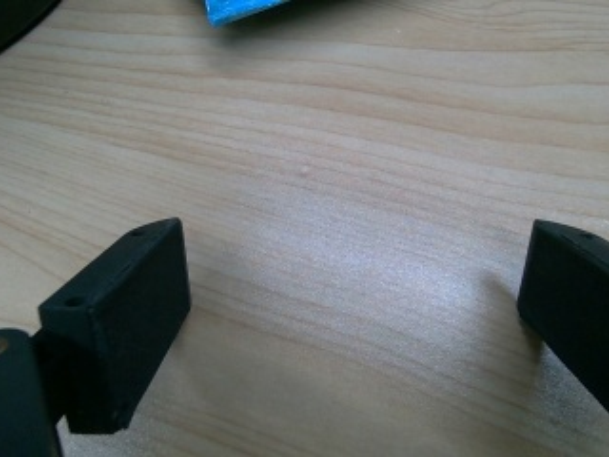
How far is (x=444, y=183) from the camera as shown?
5.38 inches

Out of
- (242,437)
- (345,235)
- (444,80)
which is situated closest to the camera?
(242,437)

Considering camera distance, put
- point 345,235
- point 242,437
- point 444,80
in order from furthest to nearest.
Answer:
point 444,80
point 345,235
point 242,437

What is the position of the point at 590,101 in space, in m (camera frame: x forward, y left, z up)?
(0.152, -0.109, 0.048)

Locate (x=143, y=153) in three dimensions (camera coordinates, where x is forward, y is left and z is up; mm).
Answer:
(145, 56, 26)

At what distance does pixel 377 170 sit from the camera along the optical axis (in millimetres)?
140

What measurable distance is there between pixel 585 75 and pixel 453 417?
14.2 centimetres

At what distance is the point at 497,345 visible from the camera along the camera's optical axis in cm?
11.2

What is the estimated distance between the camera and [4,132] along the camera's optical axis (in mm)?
151

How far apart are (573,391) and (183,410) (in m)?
0.102

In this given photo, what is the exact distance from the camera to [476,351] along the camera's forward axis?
0.112 m

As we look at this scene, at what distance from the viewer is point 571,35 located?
0.169 m

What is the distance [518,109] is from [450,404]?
10.8 centimetres

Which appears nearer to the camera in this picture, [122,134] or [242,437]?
[242,437]

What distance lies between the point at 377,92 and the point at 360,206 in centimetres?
5.1

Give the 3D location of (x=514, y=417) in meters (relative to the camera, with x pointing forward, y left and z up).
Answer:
(0.104, -0.054, -0.049)

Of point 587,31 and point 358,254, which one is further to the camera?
point 587,31

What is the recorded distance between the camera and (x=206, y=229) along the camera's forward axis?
0.131m

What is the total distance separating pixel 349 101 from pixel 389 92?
0.053ft

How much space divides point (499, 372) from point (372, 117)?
94 millimetres

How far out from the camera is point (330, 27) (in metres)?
0.173

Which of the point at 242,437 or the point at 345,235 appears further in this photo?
the point at 345,235

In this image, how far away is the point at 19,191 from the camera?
5.49 inches
